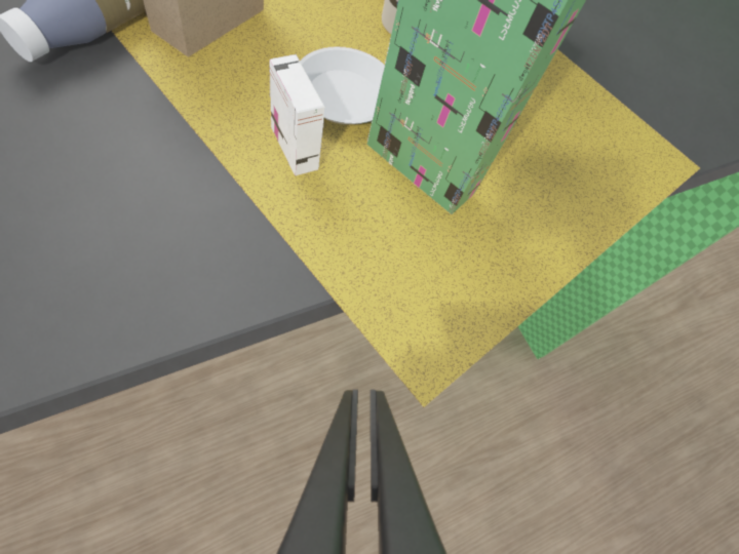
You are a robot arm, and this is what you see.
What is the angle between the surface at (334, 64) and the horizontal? 49 deg
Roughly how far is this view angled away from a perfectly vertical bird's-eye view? 29 deg
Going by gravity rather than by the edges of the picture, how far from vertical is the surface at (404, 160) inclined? 0 deg
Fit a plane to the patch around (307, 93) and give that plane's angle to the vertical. 90 deg
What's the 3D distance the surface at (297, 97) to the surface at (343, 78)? 11.0 centimetres
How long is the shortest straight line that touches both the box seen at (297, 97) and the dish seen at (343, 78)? 0.9 centimetres
